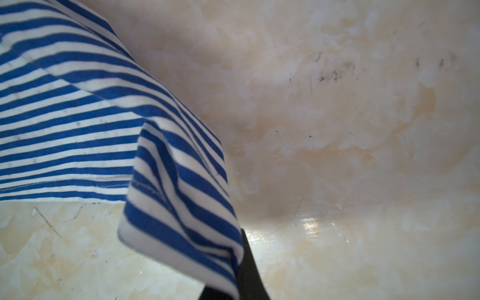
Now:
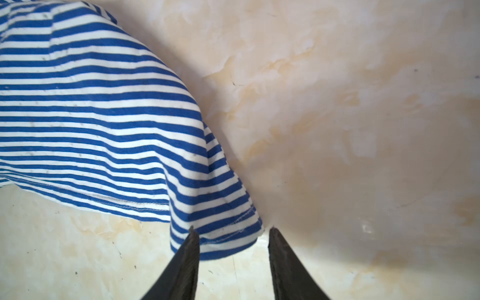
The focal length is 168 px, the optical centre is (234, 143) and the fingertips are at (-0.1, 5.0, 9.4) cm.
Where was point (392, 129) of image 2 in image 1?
[267, 173]
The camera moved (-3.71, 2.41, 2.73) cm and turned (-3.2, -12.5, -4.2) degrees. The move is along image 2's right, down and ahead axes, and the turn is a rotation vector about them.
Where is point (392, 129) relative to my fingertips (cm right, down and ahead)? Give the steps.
Same point in image 1: (267, 173)
Lens distortion: small
Without the rotation = (267, 173) rotated by (3.2, 12.5, 4.2) degrees = (305, 169)
Shift in x = 305 - 392 = -87 px
Pixels from centre = 305 - 234 = 71 px
Depth = (focal length * move right - pixels from centre * move ahead) / shift = (168 * (-3.71) - 71 * 2.73) / (-87) = (-623.28 - 193.83) / (-87) = -817.11 / (-87) = 9.4 cm
Right of the camera = (x - centre x) * depth / focal length = (392 - 234) * 9.4 / 168 = 8.8 cm
Down from the camera = (y - centre y) * depth / focal length = (129 - 143) * 9.4 / 168 = -0.8 cm
From the fingertips = (right, down, depth) - fingertips = (8.8, -0.8, 9.4) - (-0.1, 5.0, 9.4) = (8.9, -5.8, 0.0) cm
Would the fingertips close on that exact spot? no
